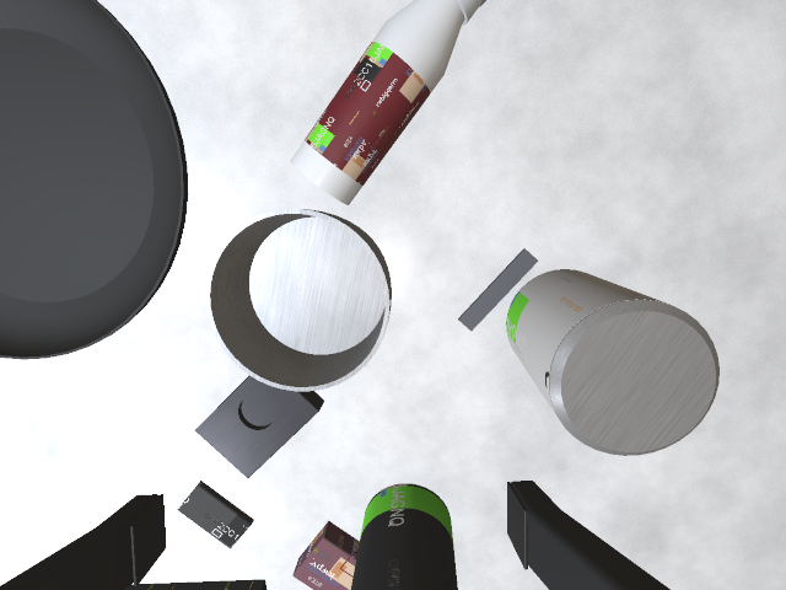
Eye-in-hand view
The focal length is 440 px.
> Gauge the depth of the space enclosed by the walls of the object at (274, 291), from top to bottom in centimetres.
5.2
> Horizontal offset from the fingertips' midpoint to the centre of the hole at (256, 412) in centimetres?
10.0
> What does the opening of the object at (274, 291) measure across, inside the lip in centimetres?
10.2
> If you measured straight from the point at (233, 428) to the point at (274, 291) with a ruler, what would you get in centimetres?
10.2
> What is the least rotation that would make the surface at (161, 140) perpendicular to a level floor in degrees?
69
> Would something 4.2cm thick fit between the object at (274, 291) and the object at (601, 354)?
yes
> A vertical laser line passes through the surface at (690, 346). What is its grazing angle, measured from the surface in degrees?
90
